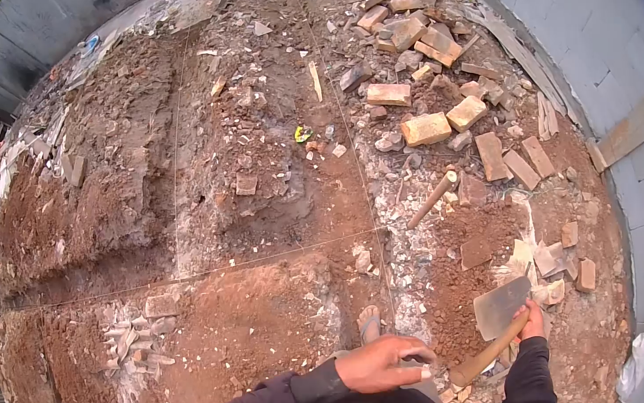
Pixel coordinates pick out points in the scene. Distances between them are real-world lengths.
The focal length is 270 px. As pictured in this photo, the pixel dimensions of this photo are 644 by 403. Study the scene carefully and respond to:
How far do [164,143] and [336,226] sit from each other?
1381 mm

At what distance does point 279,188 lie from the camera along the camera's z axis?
1.276 meters

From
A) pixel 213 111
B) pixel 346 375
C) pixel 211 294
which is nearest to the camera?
pixel 346 375

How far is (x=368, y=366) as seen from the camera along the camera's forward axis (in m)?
0.288

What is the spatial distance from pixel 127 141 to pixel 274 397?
1.855m

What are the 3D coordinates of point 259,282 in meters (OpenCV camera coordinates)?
(-0.272, 0.353, 1.130)

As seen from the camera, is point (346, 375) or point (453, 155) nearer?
point (346, 375)

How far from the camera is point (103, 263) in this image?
5.247ft

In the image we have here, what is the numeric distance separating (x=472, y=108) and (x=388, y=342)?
1.245 m

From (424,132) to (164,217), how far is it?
1.618 meters

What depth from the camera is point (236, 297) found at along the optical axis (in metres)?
1.081

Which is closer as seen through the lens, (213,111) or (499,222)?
(499,222)

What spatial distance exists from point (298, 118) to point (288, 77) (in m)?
0.372

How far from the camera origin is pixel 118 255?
1.506 metres

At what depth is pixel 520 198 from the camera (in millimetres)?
1048

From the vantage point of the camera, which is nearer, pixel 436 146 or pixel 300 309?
pixel 300 309

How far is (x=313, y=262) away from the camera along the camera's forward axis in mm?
1187

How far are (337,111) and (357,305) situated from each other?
111.1 centimetres

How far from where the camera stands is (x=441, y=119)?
44.81 inches

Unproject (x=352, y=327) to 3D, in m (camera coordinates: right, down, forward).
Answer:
(0.155, 0.604, 1.211)

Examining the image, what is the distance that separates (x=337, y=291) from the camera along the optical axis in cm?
119.8

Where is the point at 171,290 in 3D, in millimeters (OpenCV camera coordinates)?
(-852, 496, 1312)

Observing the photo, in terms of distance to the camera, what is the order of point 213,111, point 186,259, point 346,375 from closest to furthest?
point 346,375 < point 213,111 < point 186,259
